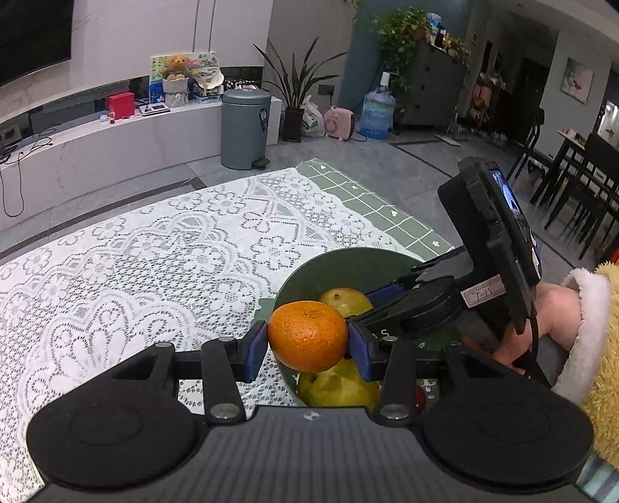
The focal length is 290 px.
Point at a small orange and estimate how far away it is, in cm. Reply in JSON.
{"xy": [308, 334], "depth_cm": 13.2}
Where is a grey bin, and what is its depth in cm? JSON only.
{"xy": [243, 107], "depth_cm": 122.7}
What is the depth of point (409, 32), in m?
1.809
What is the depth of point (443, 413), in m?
0.055
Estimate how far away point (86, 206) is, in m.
1.044
